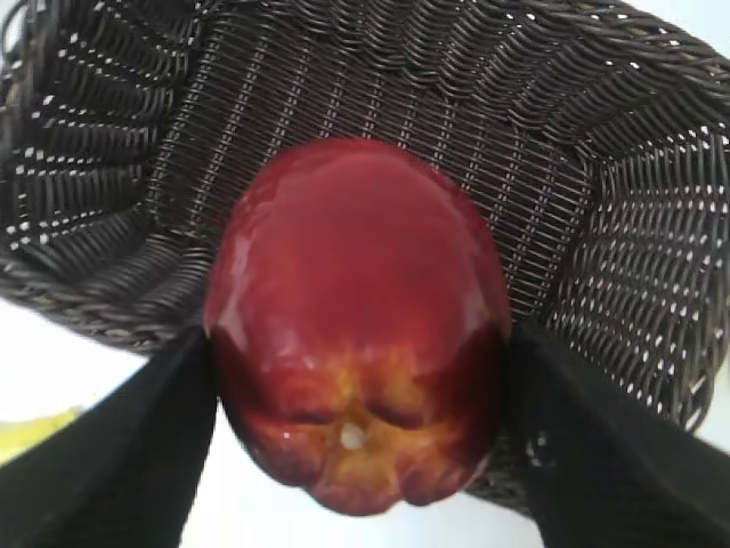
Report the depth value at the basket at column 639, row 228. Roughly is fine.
25cm
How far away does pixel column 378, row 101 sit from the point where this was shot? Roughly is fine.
27cm
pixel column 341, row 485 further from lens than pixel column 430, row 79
no
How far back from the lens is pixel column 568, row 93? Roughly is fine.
25cm
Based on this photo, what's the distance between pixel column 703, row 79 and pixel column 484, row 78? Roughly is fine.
9cm
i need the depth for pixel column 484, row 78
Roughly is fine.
26cm
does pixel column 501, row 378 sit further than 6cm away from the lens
yes
